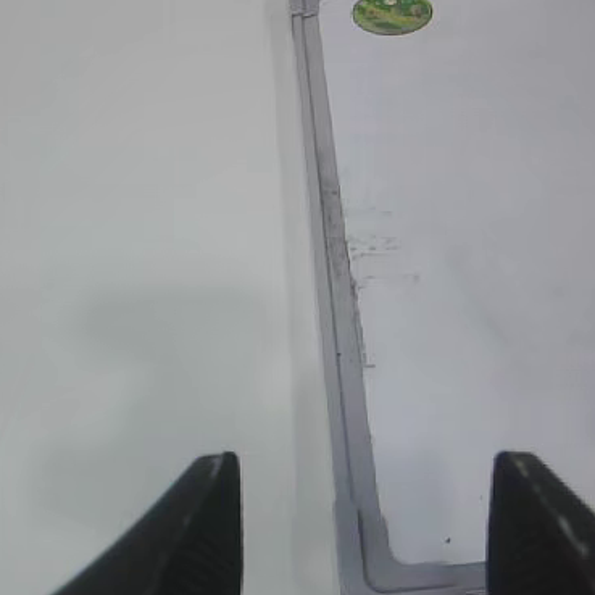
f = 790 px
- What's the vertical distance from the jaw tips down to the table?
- approx. 0.197 m
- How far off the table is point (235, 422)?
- approx. 0.000 m
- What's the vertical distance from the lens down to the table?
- approx. 0.311 m
